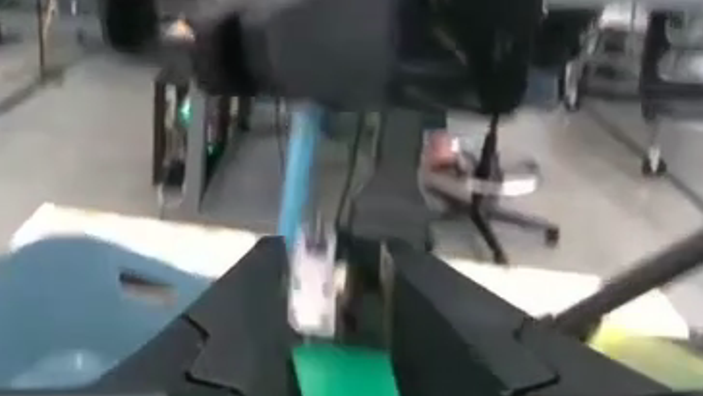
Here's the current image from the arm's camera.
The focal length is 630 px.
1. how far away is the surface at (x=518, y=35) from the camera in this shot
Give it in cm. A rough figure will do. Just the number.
13
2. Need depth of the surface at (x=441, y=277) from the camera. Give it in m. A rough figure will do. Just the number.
0.09
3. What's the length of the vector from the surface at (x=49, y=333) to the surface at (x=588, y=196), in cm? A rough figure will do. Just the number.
291
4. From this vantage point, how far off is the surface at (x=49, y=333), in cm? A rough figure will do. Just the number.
50
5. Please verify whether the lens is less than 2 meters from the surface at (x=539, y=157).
No.
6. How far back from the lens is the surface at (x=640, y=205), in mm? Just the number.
3073
